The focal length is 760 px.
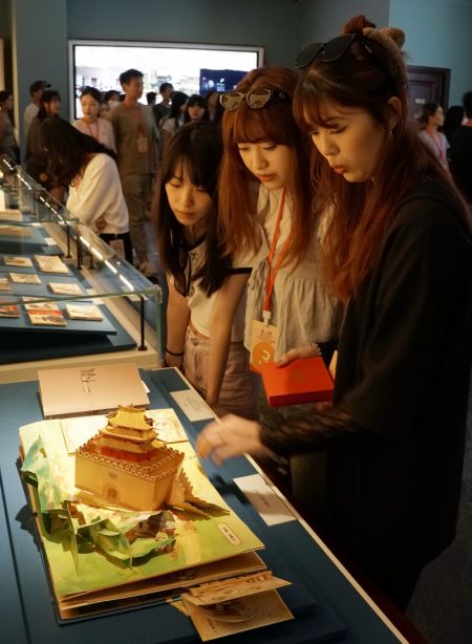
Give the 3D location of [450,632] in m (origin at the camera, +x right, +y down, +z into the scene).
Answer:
(0.66, 0.95, 2.31)

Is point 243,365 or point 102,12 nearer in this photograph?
point 243,365

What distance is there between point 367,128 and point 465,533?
205 centimetres

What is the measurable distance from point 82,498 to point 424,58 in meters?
10.1

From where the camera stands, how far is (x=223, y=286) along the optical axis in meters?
2.14

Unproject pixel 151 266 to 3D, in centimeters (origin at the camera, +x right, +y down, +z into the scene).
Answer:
(-77, -50, 694)

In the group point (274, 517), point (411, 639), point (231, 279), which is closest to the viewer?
point (411, 639)

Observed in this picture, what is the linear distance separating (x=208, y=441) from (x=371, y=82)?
0.68 meters

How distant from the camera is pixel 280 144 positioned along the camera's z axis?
71.4 inches

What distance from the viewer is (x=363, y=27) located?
1332 millimetres

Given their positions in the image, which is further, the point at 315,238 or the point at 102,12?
the point at 102,12

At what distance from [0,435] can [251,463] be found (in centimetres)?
53

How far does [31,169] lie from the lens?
7.08 meters

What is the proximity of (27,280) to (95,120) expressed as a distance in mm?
5785

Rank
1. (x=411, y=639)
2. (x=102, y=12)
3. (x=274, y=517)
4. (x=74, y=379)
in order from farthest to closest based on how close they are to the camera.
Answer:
(x=102, y=12)
(x=74, y=379)
(x=274, y=517)
(x=411, y=639)

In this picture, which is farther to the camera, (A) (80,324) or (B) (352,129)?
(A) (80,324)

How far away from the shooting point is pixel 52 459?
54.6 inches

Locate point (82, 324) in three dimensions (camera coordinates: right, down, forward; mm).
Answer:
(-422, 7, 2078)

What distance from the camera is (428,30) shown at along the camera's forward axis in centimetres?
1011

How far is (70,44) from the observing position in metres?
12.3

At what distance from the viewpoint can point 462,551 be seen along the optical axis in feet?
8.98

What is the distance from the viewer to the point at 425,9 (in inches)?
393

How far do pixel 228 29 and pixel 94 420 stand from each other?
12.6 metres
